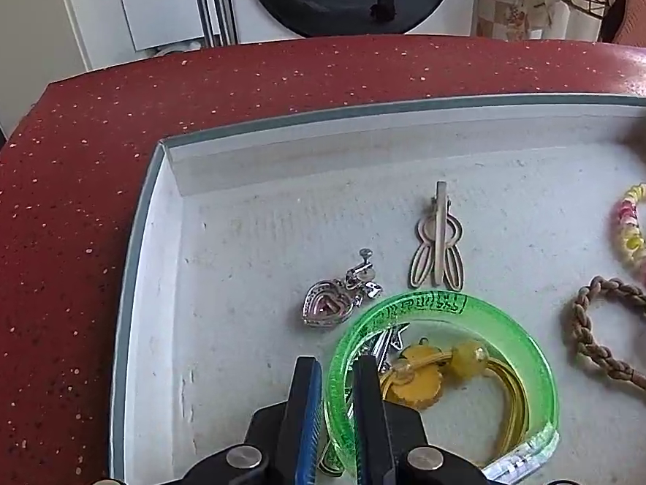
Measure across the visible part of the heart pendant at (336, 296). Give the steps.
True size: about 3.4 cm
Endpoints: (303, 321), (373, 270)
Size in the image = sqrt((373 - 303)^2 + (321 - 270)^2) = 87 px
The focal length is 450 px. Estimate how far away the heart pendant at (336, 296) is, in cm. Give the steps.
Distance from the camera = focal length * true size / size in the image = 450 * 3.4 / 87 = 17.6 cm
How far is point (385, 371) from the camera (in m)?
0.146
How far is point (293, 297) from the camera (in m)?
0.177
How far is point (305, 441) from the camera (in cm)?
8.4
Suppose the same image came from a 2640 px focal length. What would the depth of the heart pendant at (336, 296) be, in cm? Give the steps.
Distance from the camera = focal length * true size / size in the image = 2640 * 3.4 / 87 = 103.2 cm
